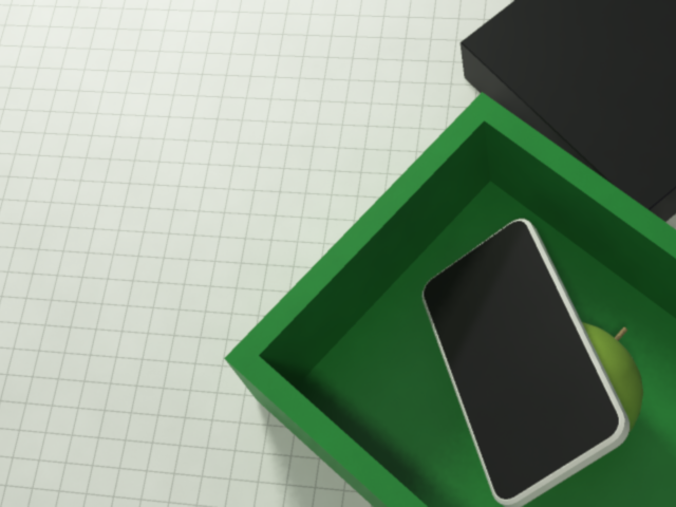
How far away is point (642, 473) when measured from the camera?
627 millimetres

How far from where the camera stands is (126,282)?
725 millimetres

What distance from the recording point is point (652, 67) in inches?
26.74

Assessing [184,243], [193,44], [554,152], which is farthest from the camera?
[193,44]

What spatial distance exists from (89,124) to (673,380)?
395 mm

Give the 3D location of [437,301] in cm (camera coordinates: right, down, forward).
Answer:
(5.4, 2.6, 64.5)

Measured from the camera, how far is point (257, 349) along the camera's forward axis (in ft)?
2.011

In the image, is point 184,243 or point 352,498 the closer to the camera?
point 352,498

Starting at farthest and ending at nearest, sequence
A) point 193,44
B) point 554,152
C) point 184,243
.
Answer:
point 193,44
point 184,243
point 554,152

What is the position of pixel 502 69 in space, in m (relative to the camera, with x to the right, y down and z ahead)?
(0.095, -0.107, 0.694)

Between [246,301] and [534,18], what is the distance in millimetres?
238

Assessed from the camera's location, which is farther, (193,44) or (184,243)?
(193,44)

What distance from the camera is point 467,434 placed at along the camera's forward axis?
651 mm

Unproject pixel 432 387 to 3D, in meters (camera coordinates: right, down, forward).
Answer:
(0.052, 0.074, 0.665)

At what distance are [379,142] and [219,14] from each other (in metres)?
0.148

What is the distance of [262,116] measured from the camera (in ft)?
2.481

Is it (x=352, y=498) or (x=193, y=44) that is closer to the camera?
(x=352, y=498)

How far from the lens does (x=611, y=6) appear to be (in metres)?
0.699

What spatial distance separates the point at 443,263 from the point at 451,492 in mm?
133

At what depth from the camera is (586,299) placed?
0.670 m

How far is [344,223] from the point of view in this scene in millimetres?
717

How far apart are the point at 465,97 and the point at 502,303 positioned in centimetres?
17.3

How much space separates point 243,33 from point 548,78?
0.211m
